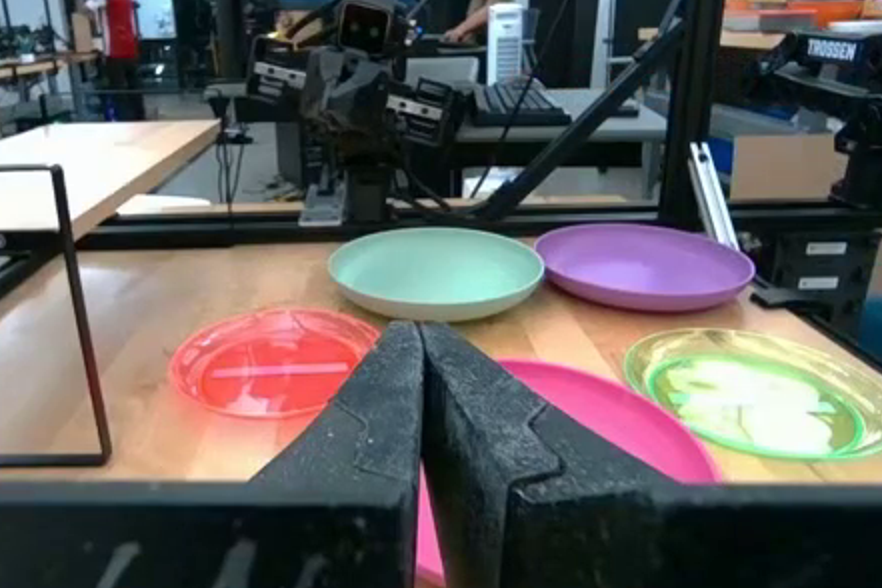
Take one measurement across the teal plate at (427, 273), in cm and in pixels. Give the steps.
Actual size ≈ 19.2 cm
Edges: (331, 275), (543, 275)
Size in the image = 543 - 331 = 212 px
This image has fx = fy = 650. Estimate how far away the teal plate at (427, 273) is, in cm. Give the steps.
Depth = focal length × actual size / size in the image = 650 × 19.2 / 212 = 58.9 cm
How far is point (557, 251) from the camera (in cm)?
66.9
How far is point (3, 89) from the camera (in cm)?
407.8
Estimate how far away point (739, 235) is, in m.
0.77
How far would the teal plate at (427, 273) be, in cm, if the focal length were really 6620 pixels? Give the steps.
Depth = focal length × actual size / size in the image = 6620 × 19.2 / 212 = 599.5 cm
